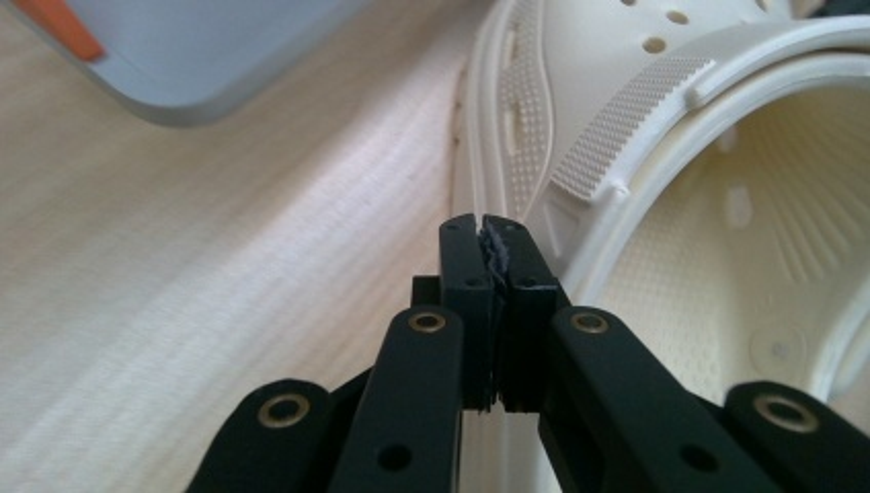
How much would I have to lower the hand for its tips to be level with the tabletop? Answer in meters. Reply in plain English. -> The tool tip's height over the tabletop is 0.045 metres.
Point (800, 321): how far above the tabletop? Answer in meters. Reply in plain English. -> Measured up from the tabletop, point (800, 321) is at 0.017 metres.
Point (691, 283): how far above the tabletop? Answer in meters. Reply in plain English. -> Relative to the tabletop, the height of point (691, 283) is 0.000 metres.
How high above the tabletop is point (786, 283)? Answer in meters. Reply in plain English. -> Point (786, 283) is 0.019 metres above the tabletop.
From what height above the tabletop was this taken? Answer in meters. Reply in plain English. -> The lens's height over the tabletop is 0.147 metres.
